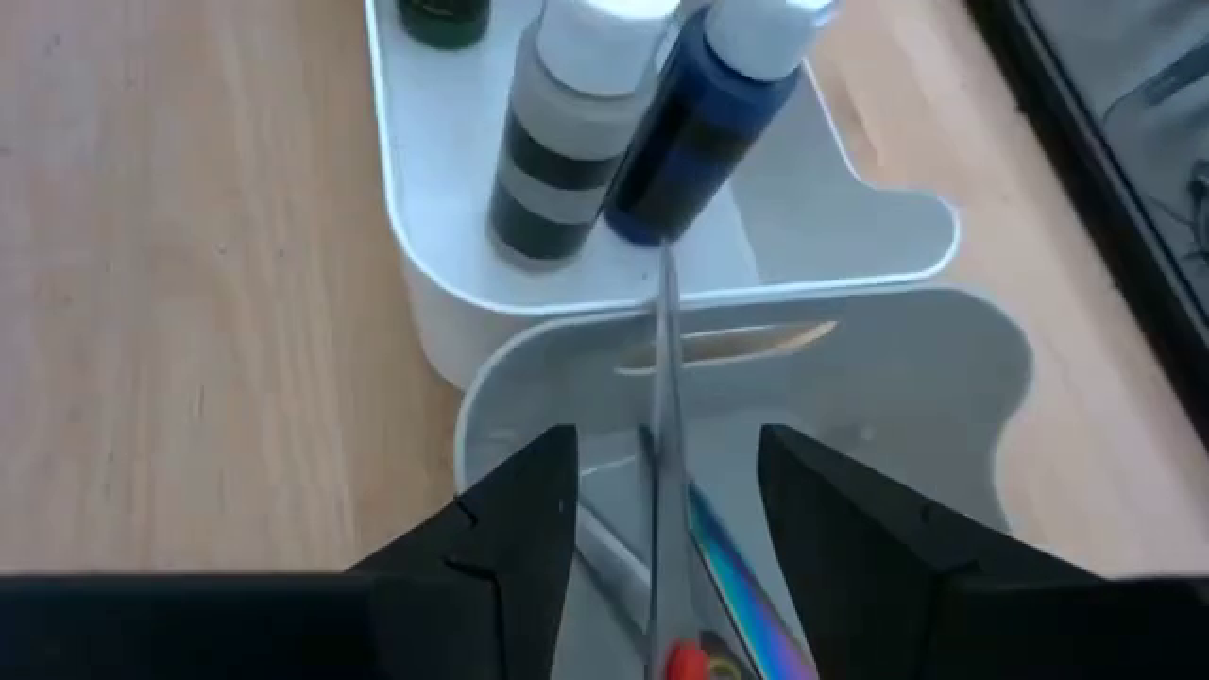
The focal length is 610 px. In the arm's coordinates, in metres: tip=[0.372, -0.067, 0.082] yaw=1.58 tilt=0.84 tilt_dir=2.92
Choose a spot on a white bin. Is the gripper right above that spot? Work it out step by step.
White bin: at (800, 233)
Spot straight below the gripper: (572, 523)
Error right in the image ≈ 0.068 m
Error up in the image ≈ 0.091 m
Image right, in the arm's axes = (cos(yaw), sin(yaw)) = (cos(1.58), sin(1.58)) = (-0.009, 1.000)
Image up, in the arm's axes = (-sin(yaw), cos(yaw)) = (-1.000, -0.009)
Move = error right * image right + error up * image up = 0.068 * (-0.009, 1.000) + 0.091 * (-1.000, -0.009) = (-0.092, 0.067) m
New position = tip + move = (0.372, -0.067) + (-0.092, 0.067) = (0.280, 0.000) m
Length of the move = sqrt((-0.092)^2 + 0.067^2) = 0.114 m
Lined up (within 0.02 m)? 0.114 >= 0.02, so no
